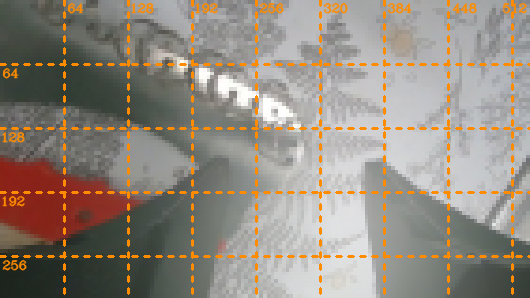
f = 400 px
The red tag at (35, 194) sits ten centimetres from the gripper's fingertips.
